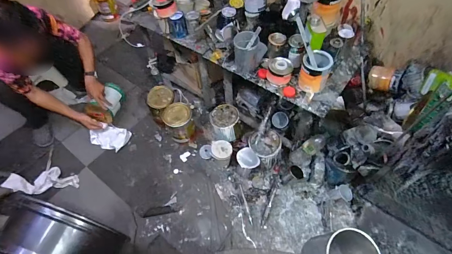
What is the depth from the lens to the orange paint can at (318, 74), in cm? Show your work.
Opposite edges: (320, 50), (310, 93)
Real span parallel to the image plane ≈ 17.5 cm
Span in pixels = √((320 - 310)² + (93 - 50)²) = 44 px
Focal length ≈ 270 px
Depth = focal length × real span / span in pixels = 270 × 17.5 / 44 = 107.4 cm
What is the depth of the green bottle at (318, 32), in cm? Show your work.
Opposite edges: (315, 14), (320, 49)
Real span parallel to the image plane ≈ 14.2 cm
Span in pixels = √((320 - 315)² + (49 - 14)²) = 35 px
Depth = focal length × real span / span in pixels = 270 × 14.2 / 35 = 109.5 cm
